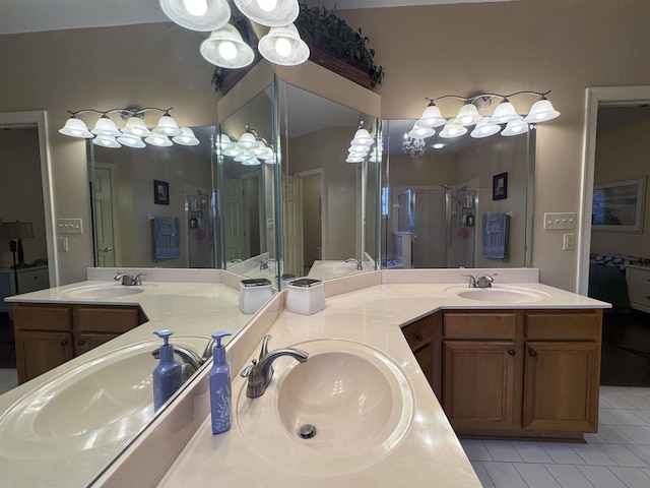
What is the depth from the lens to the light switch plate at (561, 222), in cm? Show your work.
Edges: (543, 221), (576, 221)
True span across the line of sight ≈ 22.9 cm
Apparent span = 576 - 543 = 33 px
Focal length ≈ 280 px
Distance from the camera = focal length * true span / apparent span = 280 * 22.9 / 33 = 194.3 cm
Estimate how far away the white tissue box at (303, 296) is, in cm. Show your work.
Edges: (286, 297), (325, 297)
True span across the line of sight ≈ 19.5 cm
Apparent span = 325 - 286 = 39 px
Distance from the camera = focal length * true span / apparent span = 280 * 19.5 / 39 = 140.0 cm
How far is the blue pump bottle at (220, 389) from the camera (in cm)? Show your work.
Edges: (219, 331), (220, 434)
True span across the line of sight ≈ 21.5 cm
Apparent span = sqrt((220 - 219)^2 + (434 - 331)^2) = 103 px
Distance from the camera = focal length * true span / apparent span = 280 * 21.5 / 103 = 58.4 cm
